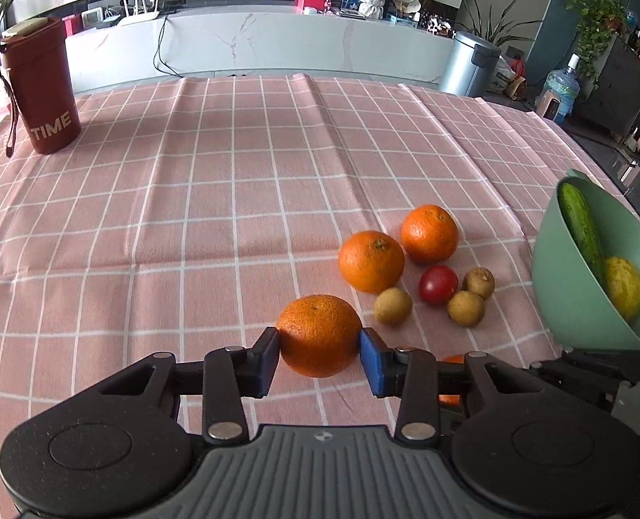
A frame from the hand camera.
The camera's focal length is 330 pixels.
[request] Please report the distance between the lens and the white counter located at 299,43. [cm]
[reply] 131.6cm
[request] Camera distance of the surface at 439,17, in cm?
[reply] 140.5cm
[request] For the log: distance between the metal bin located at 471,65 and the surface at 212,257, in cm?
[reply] 157.8cm
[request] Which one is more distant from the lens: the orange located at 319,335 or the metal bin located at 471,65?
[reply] the metal bin
